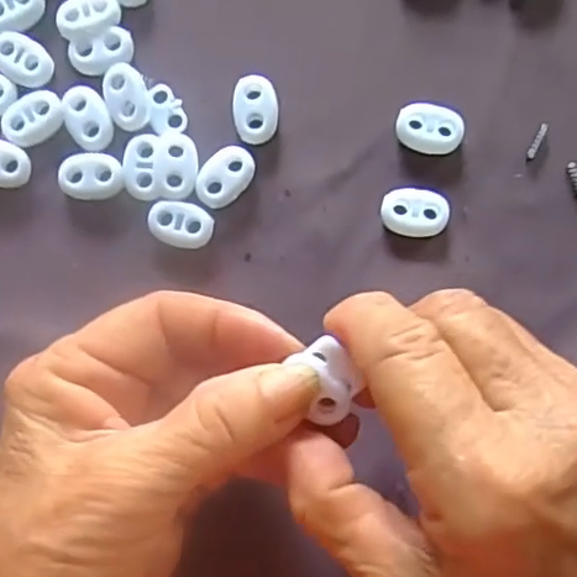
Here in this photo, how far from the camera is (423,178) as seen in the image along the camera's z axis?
24.6cm

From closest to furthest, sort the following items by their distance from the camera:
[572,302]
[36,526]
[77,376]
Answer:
[36,526] → [77,376] → [572,302]

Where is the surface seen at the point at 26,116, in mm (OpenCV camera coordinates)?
(-92, -59, 249)

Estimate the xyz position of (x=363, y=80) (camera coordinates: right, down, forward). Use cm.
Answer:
(2.6, -7.1, 25.1)

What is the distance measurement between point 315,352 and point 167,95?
0.119m

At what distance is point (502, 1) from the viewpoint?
25.4 centimetres

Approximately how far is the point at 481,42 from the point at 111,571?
0.685ft

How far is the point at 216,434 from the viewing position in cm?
16.5

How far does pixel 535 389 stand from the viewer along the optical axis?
15.6cm

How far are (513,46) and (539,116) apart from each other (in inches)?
1.03

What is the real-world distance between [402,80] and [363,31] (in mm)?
22

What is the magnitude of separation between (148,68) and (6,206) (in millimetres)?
71

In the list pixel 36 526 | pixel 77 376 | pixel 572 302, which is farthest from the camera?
pixel 572 302

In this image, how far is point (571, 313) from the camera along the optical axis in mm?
239

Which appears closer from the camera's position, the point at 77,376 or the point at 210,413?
the point at 210,413

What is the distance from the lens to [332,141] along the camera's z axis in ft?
0.819

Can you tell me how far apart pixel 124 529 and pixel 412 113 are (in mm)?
166

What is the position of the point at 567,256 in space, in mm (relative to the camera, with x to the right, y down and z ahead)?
(96, -10, 242)

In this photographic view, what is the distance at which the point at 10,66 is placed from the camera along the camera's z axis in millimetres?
252

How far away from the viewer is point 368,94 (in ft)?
0.822

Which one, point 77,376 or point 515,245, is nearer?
point 77,376

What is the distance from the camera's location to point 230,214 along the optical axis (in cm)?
24.7

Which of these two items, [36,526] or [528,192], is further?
[528,192]
